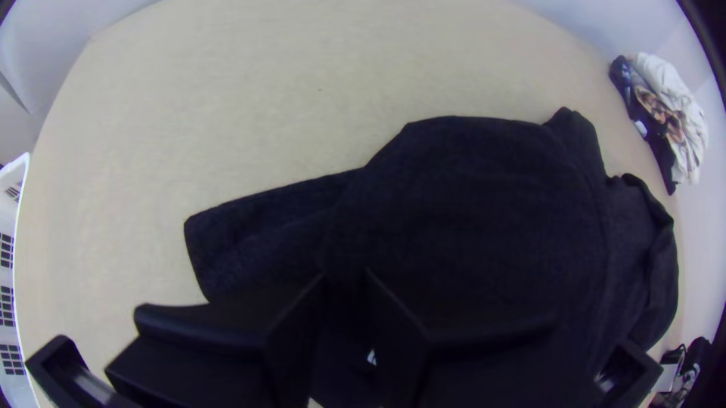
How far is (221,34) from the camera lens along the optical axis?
18.4 centimetres

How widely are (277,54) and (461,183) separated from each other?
0.165 m

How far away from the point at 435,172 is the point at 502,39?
229 mm

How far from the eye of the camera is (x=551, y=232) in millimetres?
133

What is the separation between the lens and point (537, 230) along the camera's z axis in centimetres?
13.4

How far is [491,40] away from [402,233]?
0.251m

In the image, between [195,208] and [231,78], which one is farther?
[231,78]

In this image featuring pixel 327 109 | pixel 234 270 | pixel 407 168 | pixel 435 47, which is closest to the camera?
pixel 234 270

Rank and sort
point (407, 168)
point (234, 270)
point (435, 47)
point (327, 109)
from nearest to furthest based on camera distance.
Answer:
point (234, 270)
point (407, 168)
point (327, 109)
point (435, 47)

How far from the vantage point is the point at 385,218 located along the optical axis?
0.429ft

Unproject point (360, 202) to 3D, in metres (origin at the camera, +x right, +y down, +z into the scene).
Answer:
(0.008, -0.004, 0.133)

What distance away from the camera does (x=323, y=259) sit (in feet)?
0.397

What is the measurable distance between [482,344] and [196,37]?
0.295 metres

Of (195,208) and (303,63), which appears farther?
(303,63)

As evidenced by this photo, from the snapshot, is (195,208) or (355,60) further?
(355,60)

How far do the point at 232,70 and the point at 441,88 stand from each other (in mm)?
162

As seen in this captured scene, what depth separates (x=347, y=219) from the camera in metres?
0.129

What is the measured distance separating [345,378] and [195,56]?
0.265 m

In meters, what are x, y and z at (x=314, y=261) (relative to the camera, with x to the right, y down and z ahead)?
(-0.014, 0.025, 0.120)

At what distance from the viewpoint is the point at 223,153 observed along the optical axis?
149mm

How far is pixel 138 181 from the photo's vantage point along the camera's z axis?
0.459 ft

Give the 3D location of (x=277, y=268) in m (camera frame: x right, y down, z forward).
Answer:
(-0.032, 0.028, 0.118)

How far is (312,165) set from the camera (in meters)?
0.150
